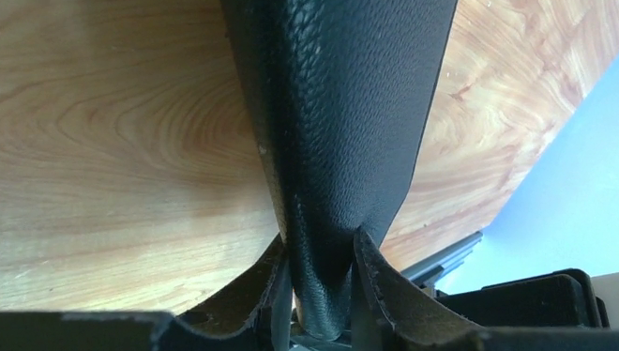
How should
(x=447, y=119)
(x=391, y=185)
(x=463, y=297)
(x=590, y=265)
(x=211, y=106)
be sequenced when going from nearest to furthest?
(x=211, y=106) → (x=391, y=185) → (x=463, y=297) → (x=447, y=119) → (x=590, y=265)

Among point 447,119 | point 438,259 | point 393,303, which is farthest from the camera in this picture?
point 438,259

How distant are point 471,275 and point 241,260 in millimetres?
727

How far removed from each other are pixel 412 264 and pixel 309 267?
37.0cm

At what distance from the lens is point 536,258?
0.72m

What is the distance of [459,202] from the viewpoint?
0.45 m

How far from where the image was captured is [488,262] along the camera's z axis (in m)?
0.78

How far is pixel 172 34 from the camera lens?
0.343ft

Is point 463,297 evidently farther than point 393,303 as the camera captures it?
Yes

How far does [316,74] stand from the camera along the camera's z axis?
90 mm

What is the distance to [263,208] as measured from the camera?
0.18 metres

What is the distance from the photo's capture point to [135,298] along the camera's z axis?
0.514ft

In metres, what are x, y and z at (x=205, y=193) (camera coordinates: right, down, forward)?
(-0.038, 0.007, 0.149)

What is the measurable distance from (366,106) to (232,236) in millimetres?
96

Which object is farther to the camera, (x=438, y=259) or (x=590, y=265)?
(x=590, y=265)

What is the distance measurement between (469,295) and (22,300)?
167 mm

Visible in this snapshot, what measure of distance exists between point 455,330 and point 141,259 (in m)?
0.12

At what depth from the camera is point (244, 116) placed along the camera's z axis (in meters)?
0.14

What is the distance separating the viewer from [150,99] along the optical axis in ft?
0.36

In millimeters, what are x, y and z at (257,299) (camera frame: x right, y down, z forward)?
(-11, 26, 83)

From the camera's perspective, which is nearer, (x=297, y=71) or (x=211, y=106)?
(x=297, y=71)

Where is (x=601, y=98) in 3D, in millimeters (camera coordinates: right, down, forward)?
(472, -125, 635)

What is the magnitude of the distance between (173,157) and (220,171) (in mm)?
22
